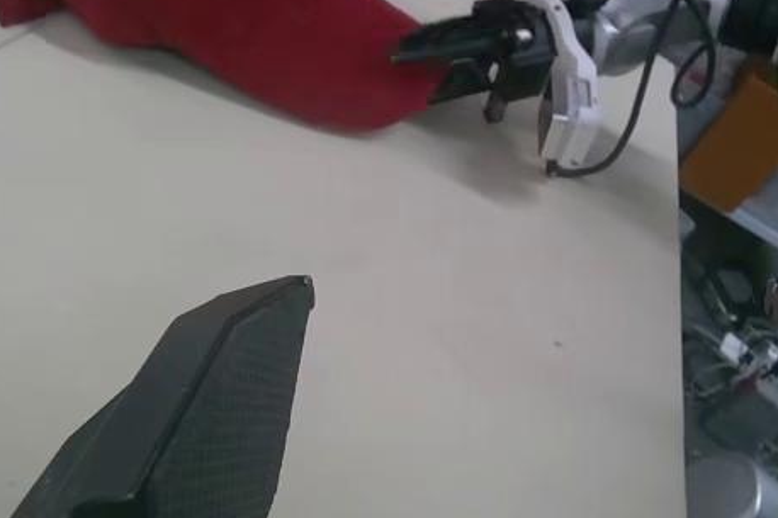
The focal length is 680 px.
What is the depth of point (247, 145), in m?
0.346
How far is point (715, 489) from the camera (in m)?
0.480
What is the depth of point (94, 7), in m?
0.332
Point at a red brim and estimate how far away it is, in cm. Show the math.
Location: (320, 67)
Opposite edges: (291, 7), (348, 130)
Size in pixels = √((348 − 291)² + (130 − 7)²) = 136 px
True size ≈ 7.3 cm
Depth = focal length × true size / size in pixels = 680 × 7.3 / 136 = 36.5 cm
